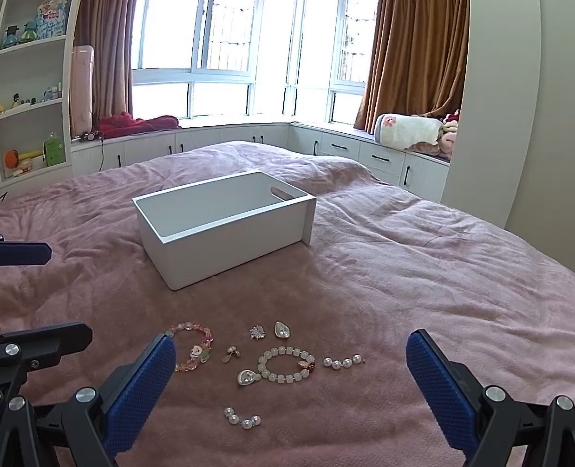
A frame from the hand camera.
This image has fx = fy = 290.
Query: How far does the camera sit from point (505, 249)? [cm]
Result: ~62.2 centimeters
Query: Along the camera's depth axis, how much farther is point (229, 308) than point (287, 446)? [cm]
Result: ~16.4 centimeters
Query: What's the 3D distance point (505, 249) to point (287, 446)? [cm]
Result: ~74.0 centimeters
Query: Tell me the distance from the camera to point (231, 293). [cm]
Result: ~42.8 centimeters
